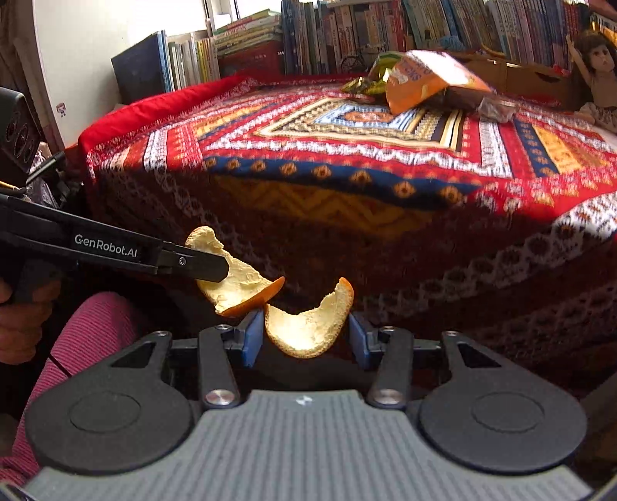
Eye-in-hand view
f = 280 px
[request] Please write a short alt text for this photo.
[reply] A gripper holds a piece of peel in front of a bed with a red patterned cover.
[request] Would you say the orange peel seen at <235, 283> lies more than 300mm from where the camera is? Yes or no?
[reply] no
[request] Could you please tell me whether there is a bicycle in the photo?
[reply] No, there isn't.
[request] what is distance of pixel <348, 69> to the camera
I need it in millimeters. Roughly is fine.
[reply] 670mm
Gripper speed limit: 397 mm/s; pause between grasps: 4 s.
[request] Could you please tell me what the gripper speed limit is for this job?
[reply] 397 mm/s
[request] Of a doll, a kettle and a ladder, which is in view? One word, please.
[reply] Doll
